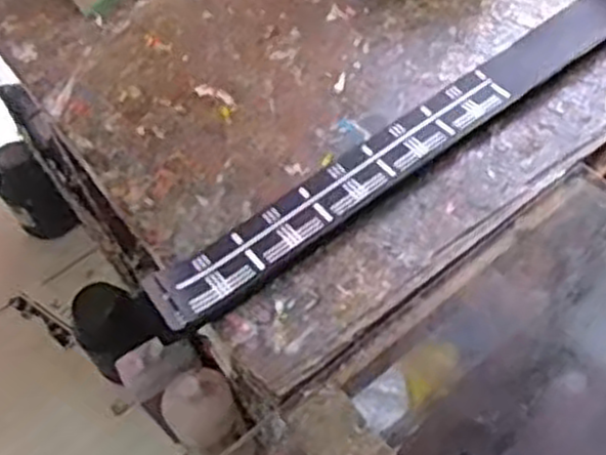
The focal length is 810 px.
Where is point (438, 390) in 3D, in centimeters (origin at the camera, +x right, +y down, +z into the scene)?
(15.4, 18.0, 91.7)

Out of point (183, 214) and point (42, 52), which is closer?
point (183, 214)

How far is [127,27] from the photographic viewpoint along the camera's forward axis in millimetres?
785

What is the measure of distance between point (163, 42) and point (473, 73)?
0.957 feet

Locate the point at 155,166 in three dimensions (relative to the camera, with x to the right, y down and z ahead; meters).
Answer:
(-0.120, -0.052, 0.678)

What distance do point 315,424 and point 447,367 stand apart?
39.7 cm

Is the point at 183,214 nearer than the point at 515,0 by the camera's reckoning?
Yes

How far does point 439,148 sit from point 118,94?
0.290 m

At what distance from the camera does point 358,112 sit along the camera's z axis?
2.233ft

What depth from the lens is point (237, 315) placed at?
58.6 centimetres

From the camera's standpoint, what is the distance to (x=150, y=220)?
0.646 metres

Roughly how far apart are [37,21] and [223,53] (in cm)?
20.2

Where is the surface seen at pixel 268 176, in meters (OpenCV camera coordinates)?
(-0.026, -0.043, 0.657)

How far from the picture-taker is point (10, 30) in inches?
31.49

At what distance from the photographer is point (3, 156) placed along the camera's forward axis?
134.0cm

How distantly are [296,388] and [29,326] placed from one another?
0.900 m

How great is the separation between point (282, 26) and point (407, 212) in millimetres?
247

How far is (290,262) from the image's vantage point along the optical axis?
0.605 m

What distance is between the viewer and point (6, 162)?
134.2 centimetres

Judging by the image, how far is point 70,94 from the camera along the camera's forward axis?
2.420ft

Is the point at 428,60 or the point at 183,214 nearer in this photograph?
the point at 183,214
